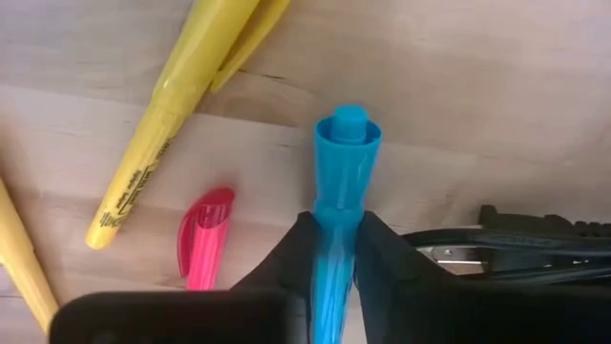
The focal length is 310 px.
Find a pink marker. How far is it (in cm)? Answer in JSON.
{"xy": [202, 232], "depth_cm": 10.7}
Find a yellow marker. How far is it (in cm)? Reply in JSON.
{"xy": [217, 19], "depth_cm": 7.0}
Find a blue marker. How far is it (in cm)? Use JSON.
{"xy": [347, 134], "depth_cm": 8.5}
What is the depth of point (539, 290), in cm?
3.6
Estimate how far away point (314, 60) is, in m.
0.083
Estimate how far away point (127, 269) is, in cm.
13.9
